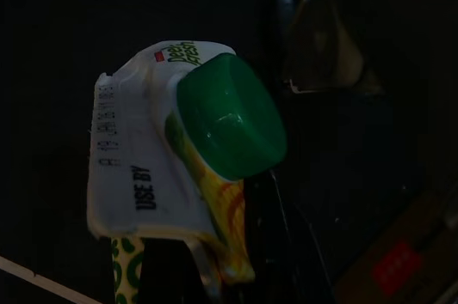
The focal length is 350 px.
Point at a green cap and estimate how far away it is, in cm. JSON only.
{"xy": [226, 116], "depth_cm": 6.5}
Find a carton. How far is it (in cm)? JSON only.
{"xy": [179, 173], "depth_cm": 6.6}
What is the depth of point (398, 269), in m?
0.710
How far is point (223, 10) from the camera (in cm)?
58.5
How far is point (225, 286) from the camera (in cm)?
6.4
